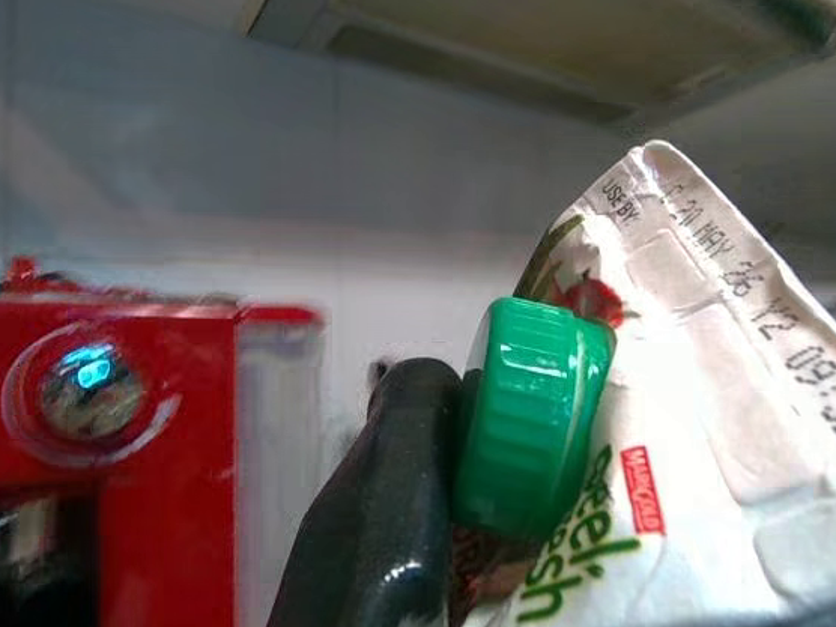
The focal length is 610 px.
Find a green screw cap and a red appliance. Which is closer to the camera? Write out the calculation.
Green screw cap: pixel (530, 411), depth ≈ 6.5 cm
Red appliance: pixel (137, 456), depth ≈ 32.9 cm
Comparison: 6.5 < 32.9
Closer to the camera: green screw cap
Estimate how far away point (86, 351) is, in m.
0.32
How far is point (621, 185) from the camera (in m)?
0.10
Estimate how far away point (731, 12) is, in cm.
58.9
